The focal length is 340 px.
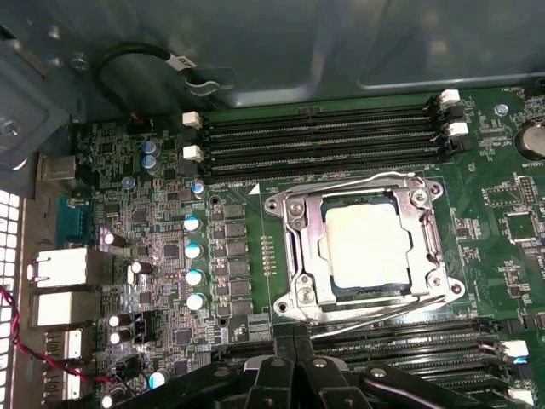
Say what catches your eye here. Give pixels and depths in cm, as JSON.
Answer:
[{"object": "cpu", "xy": [367, 246], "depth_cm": 17.8}, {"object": "motherboard", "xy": [152, 281], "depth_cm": 18.2}]

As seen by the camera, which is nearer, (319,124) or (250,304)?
(250,304)

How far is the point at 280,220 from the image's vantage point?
19.0 cm

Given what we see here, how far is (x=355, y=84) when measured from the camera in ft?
0.647

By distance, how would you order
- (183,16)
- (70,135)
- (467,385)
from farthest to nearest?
(70,135) > (467,385) > (183,16)

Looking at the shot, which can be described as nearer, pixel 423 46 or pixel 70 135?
pixel 423 46

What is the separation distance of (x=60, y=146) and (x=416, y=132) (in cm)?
20.4

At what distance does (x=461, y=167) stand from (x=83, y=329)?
0.731 feet

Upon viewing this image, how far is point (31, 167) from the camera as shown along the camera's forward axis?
16.2cm

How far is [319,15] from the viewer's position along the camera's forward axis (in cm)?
14.6

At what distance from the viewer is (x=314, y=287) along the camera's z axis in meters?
0.177

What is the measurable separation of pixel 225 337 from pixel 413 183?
0.133 meters

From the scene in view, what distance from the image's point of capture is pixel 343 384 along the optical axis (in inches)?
3.79

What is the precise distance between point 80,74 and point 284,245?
5.16 inches

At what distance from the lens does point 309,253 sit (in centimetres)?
18.0

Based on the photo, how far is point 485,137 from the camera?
20.2 cm

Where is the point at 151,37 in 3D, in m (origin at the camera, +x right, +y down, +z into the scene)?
(-0.053, -0.075, 0.148)

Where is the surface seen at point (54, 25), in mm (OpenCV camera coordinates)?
(-85, -72, 132)
